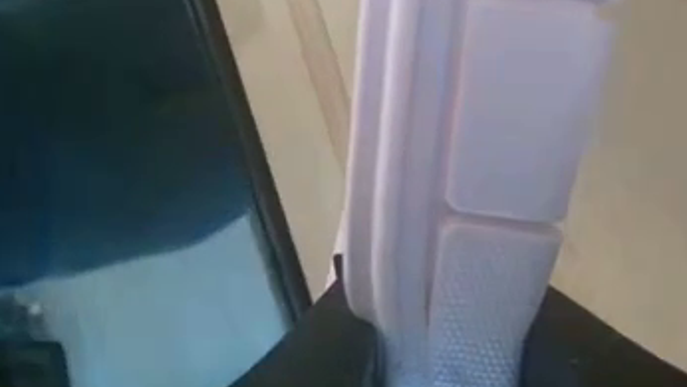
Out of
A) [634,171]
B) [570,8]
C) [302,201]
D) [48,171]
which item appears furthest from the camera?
[48,171]

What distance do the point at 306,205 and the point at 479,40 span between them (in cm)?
29.3

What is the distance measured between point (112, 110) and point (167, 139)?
0.238ft

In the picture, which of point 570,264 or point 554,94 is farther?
point 570,264

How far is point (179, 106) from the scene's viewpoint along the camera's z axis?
79.9 cm

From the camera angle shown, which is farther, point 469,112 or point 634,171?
point 634,171

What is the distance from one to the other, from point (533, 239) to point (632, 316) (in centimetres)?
15.8

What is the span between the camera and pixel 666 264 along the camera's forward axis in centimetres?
19.6

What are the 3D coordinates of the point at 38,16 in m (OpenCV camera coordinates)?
(-0.355, -0.207, 0.757)

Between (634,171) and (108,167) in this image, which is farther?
(108,167)

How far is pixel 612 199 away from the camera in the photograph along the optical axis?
205mm

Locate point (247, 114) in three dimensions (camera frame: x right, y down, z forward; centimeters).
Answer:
(-5.7, -4.8, 38.7)

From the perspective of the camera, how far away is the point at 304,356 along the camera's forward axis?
0.228 ft

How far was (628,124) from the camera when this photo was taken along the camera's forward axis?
7.64 inches

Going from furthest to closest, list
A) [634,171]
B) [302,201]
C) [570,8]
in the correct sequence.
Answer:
[302,201] → [634,171] → [570,8]

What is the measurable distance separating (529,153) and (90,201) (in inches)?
29.84

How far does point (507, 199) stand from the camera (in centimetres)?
7.4

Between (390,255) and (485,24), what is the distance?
1.16 inches

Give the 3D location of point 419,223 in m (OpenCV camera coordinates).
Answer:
(0.009, 0.004, 0.076)

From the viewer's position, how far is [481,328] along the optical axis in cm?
8.0

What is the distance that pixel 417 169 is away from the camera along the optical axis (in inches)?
2.91

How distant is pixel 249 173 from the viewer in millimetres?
397

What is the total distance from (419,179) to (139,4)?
82.7cm
